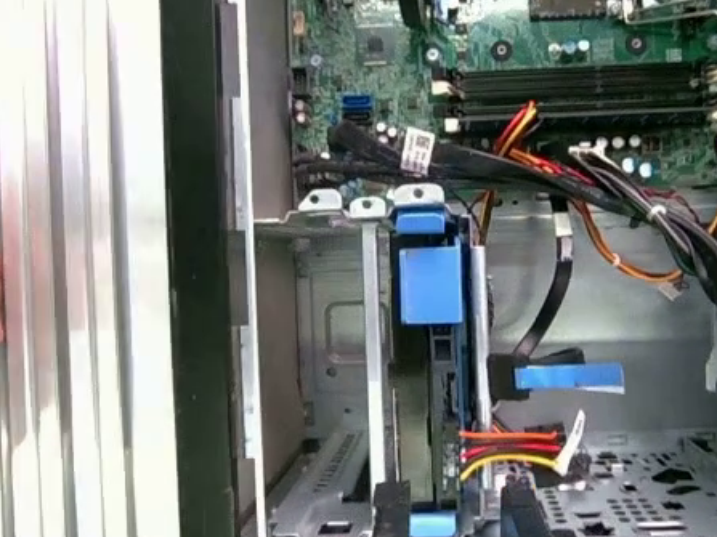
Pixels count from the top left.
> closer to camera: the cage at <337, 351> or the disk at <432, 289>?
the disk
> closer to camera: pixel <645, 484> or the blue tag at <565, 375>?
the blue tag at <565, 375>
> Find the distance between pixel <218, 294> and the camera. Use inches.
8.3 in
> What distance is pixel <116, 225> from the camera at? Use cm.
40.2 cm
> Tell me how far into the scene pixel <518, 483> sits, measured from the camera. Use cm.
15.0 cm
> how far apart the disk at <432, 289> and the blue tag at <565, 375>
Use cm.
5.6 cm
